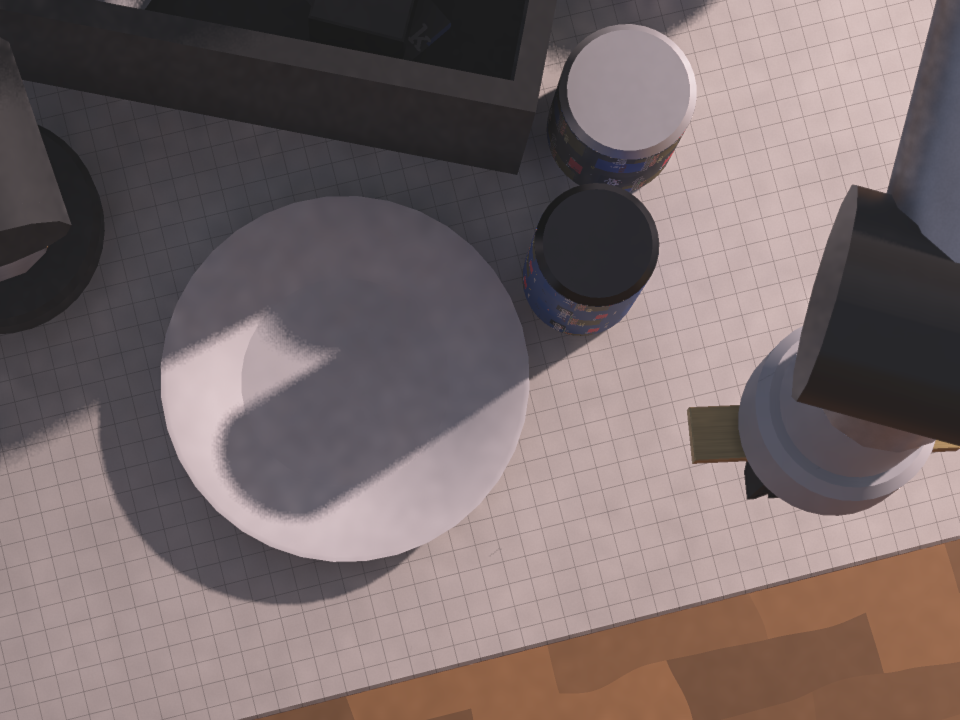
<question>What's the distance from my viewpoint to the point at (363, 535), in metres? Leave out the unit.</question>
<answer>1.65</answer>
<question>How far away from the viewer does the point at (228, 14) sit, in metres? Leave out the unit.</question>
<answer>1.70</answer>
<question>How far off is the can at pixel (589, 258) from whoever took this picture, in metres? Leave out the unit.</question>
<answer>1.57</answer>
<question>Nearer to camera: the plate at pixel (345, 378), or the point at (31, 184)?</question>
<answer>point at (31, 184)</answer>
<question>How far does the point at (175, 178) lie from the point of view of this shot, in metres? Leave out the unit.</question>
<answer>1.69</answer>
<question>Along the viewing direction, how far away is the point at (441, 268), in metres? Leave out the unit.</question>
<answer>1.68</answer>
